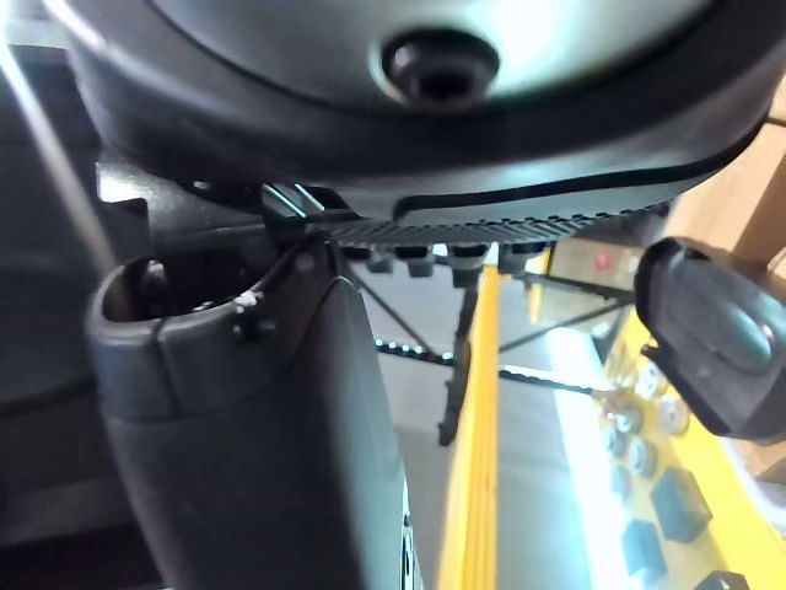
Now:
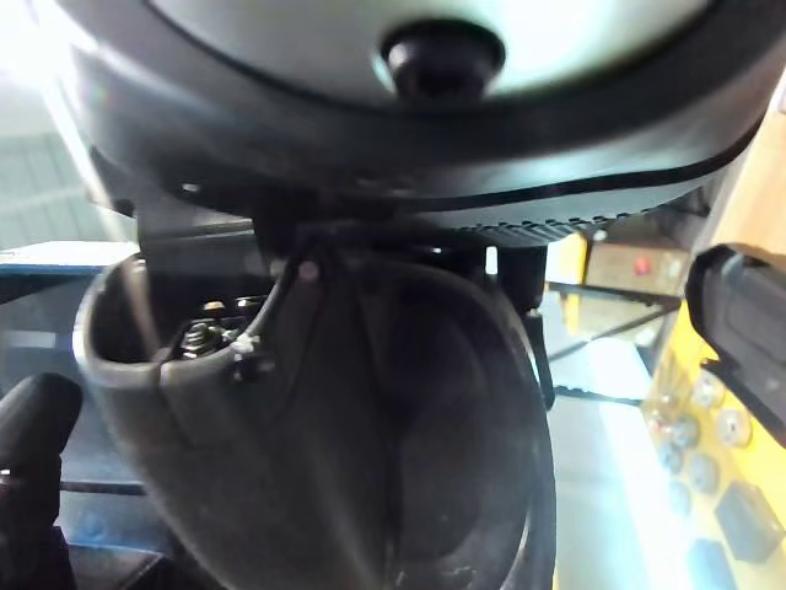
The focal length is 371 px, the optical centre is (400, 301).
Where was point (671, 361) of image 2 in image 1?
[621, 352]
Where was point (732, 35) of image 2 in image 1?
on the gripper
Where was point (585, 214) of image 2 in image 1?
on the gripper
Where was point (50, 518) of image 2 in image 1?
out of view
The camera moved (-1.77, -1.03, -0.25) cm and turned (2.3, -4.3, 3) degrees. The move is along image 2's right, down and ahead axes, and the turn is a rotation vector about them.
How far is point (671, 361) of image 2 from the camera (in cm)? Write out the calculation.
Match in image 1: (621, 352)
Lens distortion: small
With the camera's turn undone = (621, 352) rotated by (-2.3, 4.3, -3) degrees = (665, 357)
Disparity in x = 665 − 671 = -6 px, too small to triangulate
Depth by eye ≈ 102.8 cm
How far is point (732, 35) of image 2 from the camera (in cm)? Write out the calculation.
Match in image 1: it moves with the camera, so can't triangulate
Depth by eye ≈ 4.3 cm
